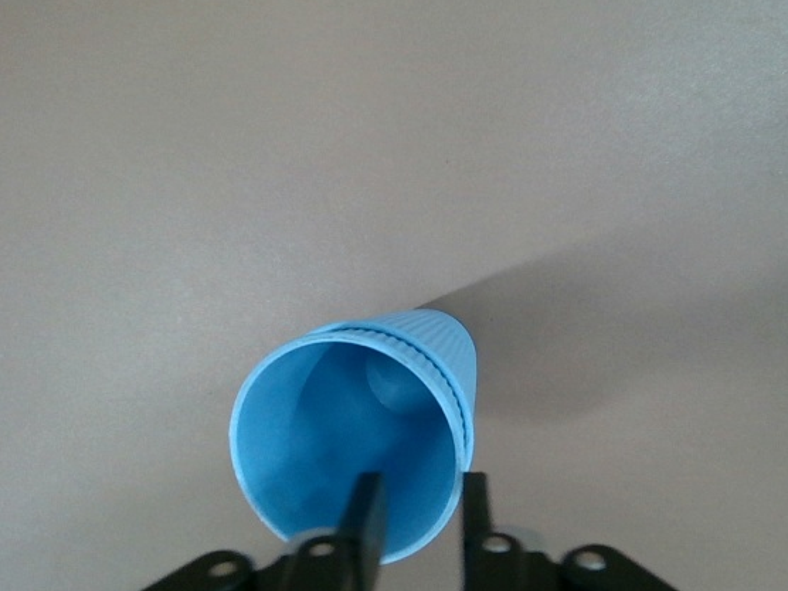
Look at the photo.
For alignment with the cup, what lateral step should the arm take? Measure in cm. Left by 3.4 centimetres.
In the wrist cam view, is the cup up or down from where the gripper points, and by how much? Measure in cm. Up by 0.5 centimetres.
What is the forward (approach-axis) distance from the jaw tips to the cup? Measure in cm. ~9.6 centimetres.
